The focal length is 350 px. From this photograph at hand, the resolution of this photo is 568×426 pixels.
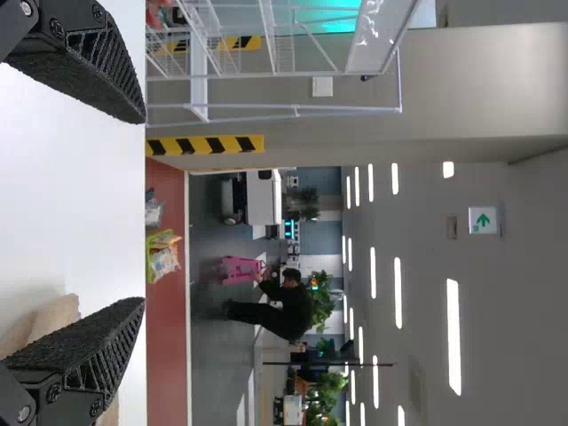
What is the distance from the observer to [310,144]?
210.3 centimetres

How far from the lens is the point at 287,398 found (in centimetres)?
848.3

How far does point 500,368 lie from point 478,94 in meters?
2.395

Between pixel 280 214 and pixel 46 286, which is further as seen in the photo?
pixel 280 214

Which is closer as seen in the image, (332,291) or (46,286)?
(46,286)

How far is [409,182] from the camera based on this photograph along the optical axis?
548.8 centimetres

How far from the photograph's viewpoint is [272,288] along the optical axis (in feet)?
14.645

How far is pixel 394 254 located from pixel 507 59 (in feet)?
16.201

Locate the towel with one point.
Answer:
(54,319)

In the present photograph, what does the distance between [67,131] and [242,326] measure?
5.453 meters

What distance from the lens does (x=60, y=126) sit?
0.362m

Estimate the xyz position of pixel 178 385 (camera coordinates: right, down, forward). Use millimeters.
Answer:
(-839, 1414, 2776)

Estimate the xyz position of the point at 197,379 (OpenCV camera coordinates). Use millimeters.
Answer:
(-800, 1583, 3226)

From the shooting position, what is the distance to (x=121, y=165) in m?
0.477

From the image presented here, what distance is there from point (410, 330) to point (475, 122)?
456.9 cm

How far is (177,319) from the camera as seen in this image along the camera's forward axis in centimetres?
278.8

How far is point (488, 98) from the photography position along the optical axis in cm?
200.8

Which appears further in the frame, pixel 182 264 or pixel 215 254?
pixel 215 254
